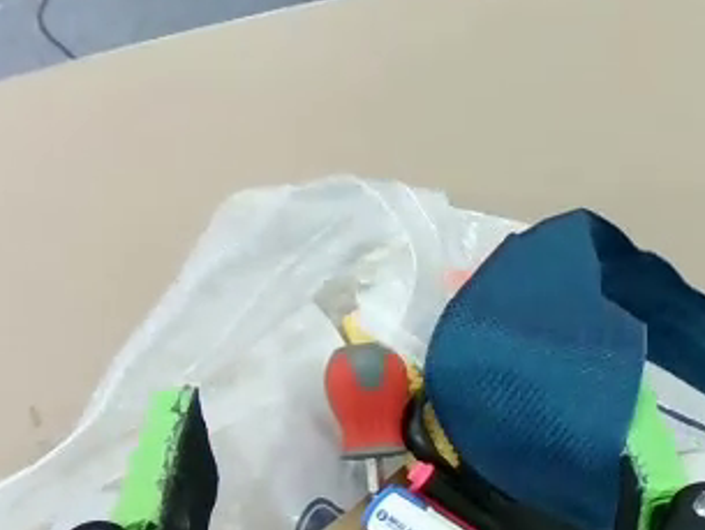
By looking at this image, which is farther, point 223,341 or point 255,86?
point 255,86

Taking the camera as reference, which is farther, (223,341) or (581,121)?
(581,121)

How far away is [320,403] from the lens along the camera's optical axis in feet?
1.132

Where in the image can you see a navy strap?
(551, 364)

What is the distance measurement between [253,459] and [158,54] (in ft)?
0.679

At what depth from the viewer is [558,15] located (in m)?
0.435

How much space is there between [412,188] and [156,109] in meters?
0.132

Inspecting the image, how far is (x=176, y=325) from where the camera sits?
0.349m

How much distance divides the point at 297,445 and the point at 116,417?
76mm

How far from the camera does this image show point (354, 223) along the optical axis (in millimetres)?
358

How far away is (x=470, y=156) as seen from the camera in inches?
15.90

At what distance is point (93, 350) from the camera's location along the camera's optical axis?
36.1cm

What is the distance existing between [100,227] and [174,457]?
274 millimetres

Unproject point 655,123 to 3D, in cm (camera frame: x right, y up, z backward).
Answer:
(16.0, 7.4, -41.7)

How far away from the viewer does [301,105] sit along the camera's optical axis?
40.7cm

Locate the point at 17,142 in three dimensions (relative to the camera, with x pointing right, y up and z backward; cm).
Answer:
(-16.7, 5.8, -39.0)

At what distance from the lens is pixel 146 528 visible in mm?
107

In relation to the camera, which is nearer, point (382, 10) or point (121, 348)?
point (121, 348)
